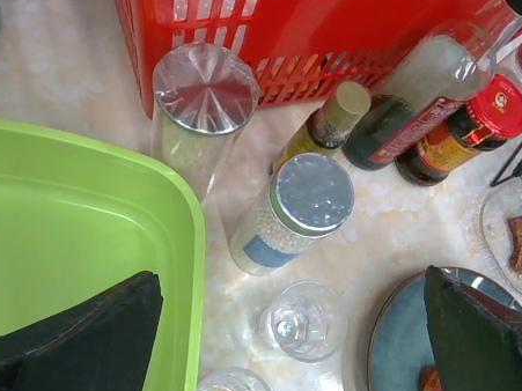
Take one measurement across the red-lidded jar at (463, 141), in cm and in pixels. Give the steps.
Actual size ≈ 13.8 cm
Edge pixels: (413, 183), (520, 94)
Size in pixels = sqrt((520 - 413)^2 + (183 - 94)^2) = 139 px
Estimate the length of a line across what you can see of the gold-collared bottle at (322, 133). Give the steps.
Actual size ≈ 3.3 cm
Edge pixels: (307, 120), (338, 147)
Size in pixels = sqrt((338 - 307)^2 + (147 - 120)^2) = 41 px
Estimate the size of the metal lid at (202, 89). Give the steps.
Actual size ≈ 6.8 cm
Edge pixels: (153, 89), (258, 89)
Size in pixels = 258 - 153 = 105 px
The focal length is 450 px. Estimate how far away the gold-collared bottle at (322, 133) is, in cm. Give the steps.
Distance from the camera = focal length * actual size / size in pixels = 450 * 3.3 / 41 = 36.2 cm
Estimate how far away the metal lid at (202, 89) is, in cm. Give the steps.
Distance from the camera = focal length * actual size / size in pixels = 450 * 6.8 / 105 = 29.1 cm
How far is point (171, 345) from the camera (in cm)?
34.6
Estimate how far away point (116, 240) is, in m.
0.391
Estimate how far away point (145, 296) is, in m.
0.134
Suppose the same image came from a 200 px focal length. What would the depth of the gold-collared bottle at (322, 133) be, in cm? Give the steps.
Distance from the camera = focal length * actual size / size in pixels = 200 * 3.3 / 41 = 16.1 cm
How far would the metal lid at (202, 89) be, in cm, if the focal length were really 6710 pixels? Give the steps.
Distance from the camera = focal length * actual size / size in pixels = 6710 * 6.8 / 105 = 434.6 cm
